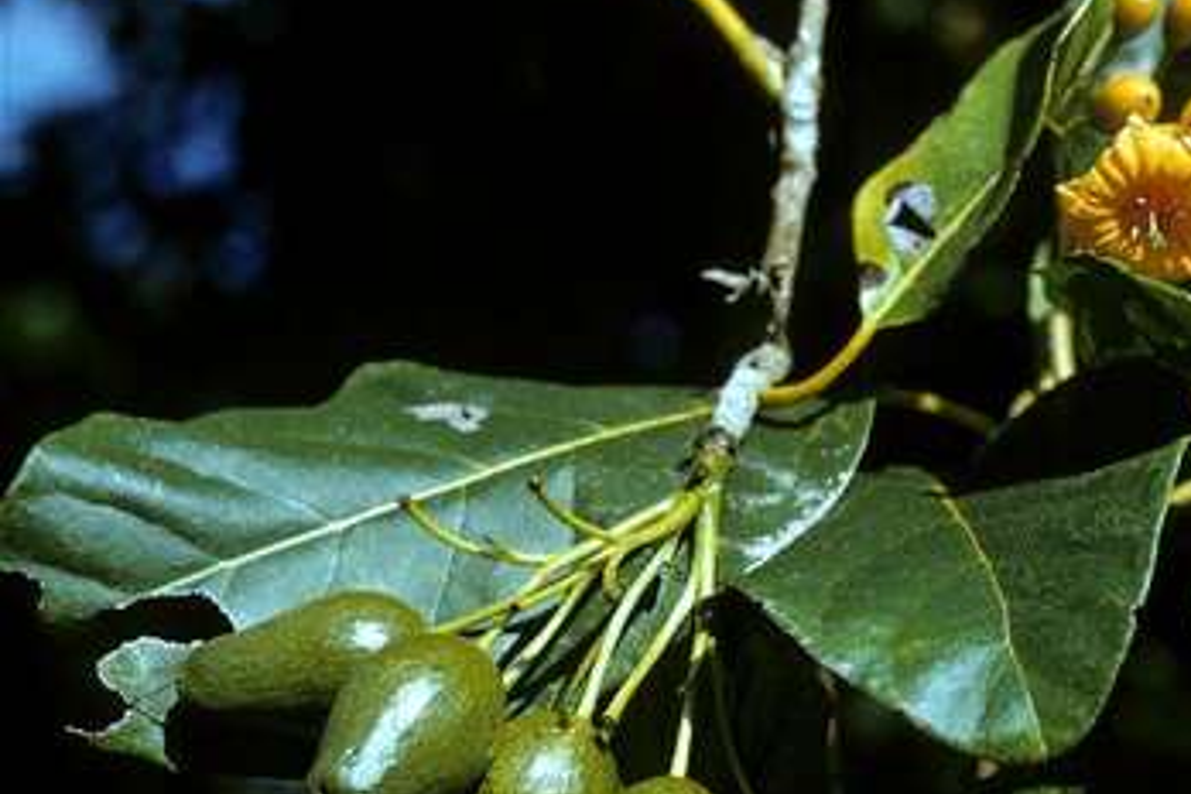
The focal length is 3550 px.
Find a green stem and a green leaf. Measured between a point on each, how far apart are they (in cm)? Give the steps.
Green stem: at (699, 628), depth ≈ 43.1 cm
Green leaf: at (980, 600), depth ≈ 41.7 cm
Gap across the image ≈ 3.4 cm
Depth gap = 43.1 − 41.7 = 1.4 cm
Straight-line distance = √(gap across the image² + depth gap²) = √(3.4² + 1.4²) = 3.7 cm
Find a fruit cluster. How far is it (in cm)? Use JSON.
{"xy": [511, 778], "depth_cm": 40.0}
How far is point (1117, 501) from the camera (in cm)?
42.7
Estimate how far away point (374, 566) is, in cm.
45.1
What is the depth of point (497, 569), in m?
0.45
